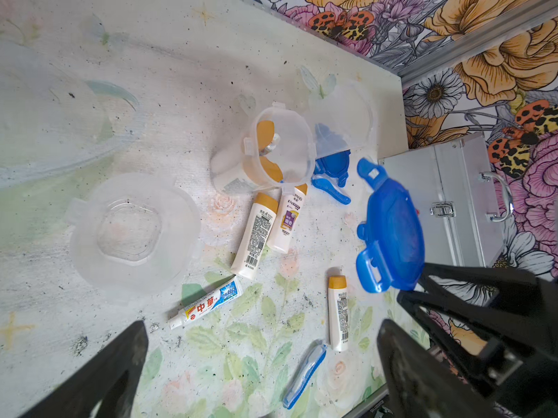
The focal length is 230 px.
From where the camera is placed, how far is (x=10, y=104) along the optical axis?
0.214 meters

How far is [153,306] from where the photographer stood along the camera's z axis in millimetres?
277

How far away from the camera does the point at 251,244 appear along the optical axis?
0.333 m

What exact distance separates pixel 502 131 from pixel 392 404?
71.7 cm

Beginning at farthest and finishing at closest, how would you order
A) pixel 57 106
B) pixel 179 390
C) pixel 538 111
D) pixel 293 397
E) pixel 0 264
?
pixel 538 111 → pixel 293 397 → pixel 179 390 → pixel 57 106 → pixel 0 264

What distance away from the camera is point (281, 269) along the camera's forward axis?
39.3 centimetres

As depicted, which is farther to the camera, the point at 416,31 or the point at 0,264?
the point at 416,31

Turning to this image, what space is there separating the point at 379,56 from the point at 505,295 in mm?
624

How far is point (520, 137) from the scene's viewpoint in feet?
1.808

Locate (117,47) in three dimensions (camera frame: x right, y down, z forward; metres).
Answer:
(-0.199, -0.187, 0.272)

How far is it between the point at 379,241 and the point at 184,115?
285 millimetres

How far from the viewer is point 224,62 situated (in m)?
0.359

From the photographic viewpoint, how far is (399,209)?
8.17 inches

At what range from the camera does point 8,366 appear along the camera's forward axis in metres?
0.203

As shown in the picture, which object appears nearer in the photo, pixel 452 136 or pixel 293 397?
pixel 293 397

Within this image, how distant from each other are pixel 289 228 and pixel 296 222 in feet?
0.158

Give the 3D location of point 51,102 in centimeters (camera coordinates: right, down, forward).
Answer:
(-24.2, -10.6, 23.2)

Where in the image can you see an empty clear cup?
(133,231)
